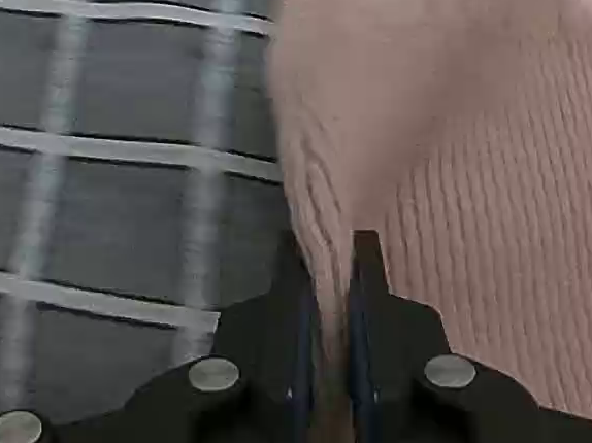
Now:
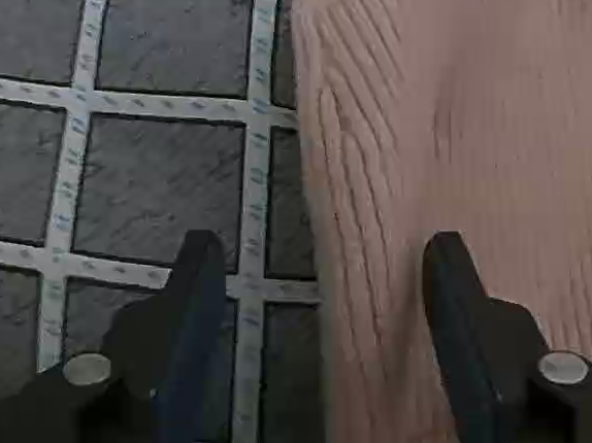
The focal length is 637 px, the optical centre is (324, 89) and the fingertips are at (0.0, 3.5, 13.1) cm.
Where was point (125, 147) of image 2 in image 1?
[90, 187]
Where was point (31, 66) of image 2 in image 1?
[11, 112]
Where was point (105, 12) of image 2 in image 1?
[77, 65]
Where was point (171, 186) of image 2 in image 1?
[129, 223]
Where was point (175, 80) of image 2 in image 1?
[136, 127]
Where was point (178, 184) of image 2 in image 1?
[136, 221]
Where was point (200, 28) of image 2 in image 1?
[159, 79]
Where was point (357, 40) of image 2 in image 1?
[325, 94]
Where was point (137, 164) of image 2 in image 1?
[100, 202]
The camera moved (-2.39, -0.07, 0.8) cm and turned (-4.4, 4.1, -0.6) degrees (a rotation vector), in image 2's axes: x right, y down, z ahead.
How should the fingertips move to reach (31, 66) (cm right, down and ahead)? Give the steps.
In image 1: (11, 112)
Lens distortion: too large to triangulate
Estimated depth ≈ 13.9 cm
Right of the camera ≈ -6.9 cm
Down from the camera ≈ -0.5 cm
From the fingertips = (right, down, depth) − fingertips = (-6.9, -0.5, 13.9) − (0.0, 3.5, 13.1) = (-6.9, -4.0, 0.8) cm
Would closing now pinch that exact spot? no
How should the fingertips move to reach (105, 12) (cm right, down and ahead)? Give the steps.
In image 1: (77, 65)
Lens distortion: large, but it has little effect on this depth
Corrected for the turn = (77, 65) rotated by (4.4, -4.1, 0.6) degrees = (22, 11)
Parallax in x = 22 − 105 = -83 px
Pixels from centre = 22 − 324 = -302 px
Depth = (focal length × move right − pixels from centre × move ahead) / parallax = (637 × (-2.39) − (-302) × 0.8) / (-83) = (-1522.43 − (-241.6)) / (-83) = -1280.83 / (-83) = 15.4 cm
Right of the camera ≈ -5.5 cm
Down from the camera ≈ -1.9 cm
From the fingertips = (right, down, depth) − fingertips = (-5.5, -1.9, 15.4) − (0.0, 3.5, 13.1) = (-5.5, -5.4, 2.3) cm
Would closing now pinch that exact spot? no
